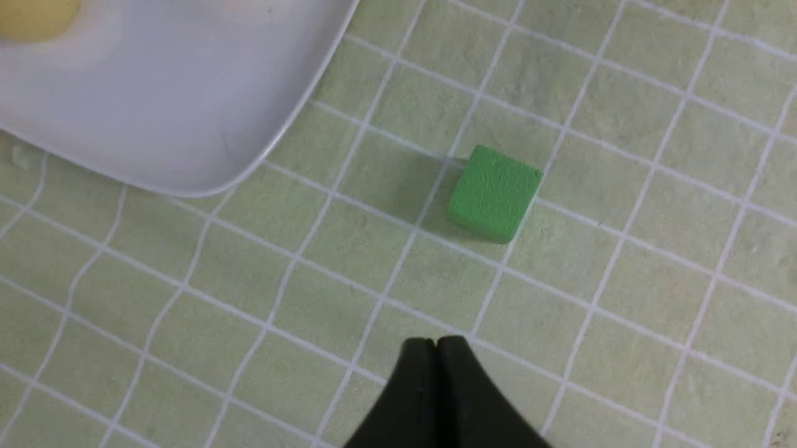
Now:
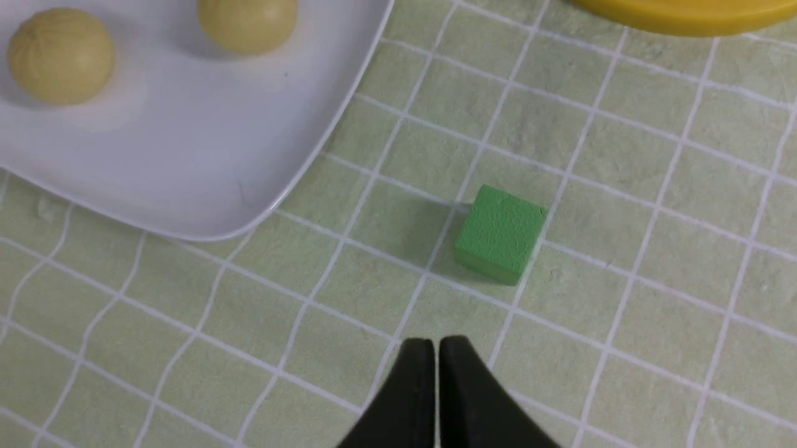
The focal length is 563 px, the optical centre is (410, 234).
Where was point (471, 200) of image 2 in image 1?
[464, 156]
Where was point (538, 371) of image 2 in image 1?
[525, 329]
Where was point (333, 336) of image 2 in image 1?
[322, 292]
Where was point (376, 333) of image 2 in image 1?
[364, 290]
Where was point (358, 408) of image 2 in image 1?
[347, 363]
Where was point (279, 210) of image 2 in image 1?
[265, 161]
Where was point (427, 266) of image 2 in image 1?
[417, 223]
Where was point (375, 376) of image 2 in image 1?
[364, 332]
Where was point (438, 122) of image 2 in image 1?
[432, 68]
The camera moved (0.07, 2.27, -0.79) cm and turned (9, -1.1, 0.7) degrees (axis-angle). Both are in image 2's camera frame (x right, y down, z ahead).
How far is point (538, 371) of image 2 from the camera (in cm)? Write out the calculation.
Match in image 1: (525, 329)
Lens distortion: small
With the camera's turn undone = (525, 329) rotated by (-9, 1.1, -0.7) degrees = (543, 422)
Disparity in y = 422 - 371 = 51 px
Pixels from centre = 422 - 234 = 188 px
Depth = (focal length * move down - pixels from centre * move ahead) / disparity = (563 * 2.27 - 188 * (-0.79)) / 51 = (1278.01 - (-148.52)) / 51 = 1426.53 / 51 = 28.0 cm
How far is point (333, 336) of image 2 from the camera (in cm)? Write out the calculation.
Match in image 1: (322, 292)
Lens distortion: small
With the camera's turn undone = (322, 292) rotated by (-9, 1.1, -0.7) degrees = (332, 384)
Disparity in y = 384 - 336 = 48 px
Pixels from centre = 384 - 234 = 150 px
Depth = (focal length * move down - pixels from centre * move ahead) / disparity = (563 * 2.27 - 150 * (-0.79)) / 48 = (1278.01 - (-118.5)) / 48 = 1396.51 / 48 = 29.1 cm
